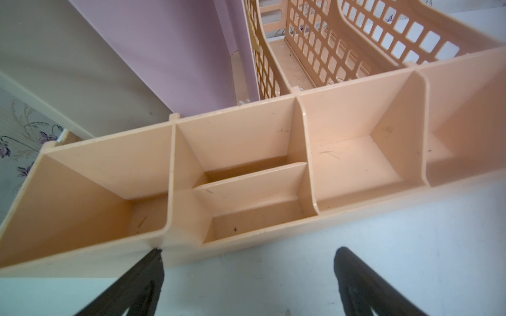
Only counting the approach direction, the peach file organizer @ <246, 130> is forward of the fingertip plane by 2.0 in.
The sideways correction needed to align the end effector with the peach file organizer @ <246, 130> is 0.1 in to the left.
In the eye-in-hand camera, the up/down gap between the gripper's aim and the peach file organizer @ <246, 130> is 1.9 in up.
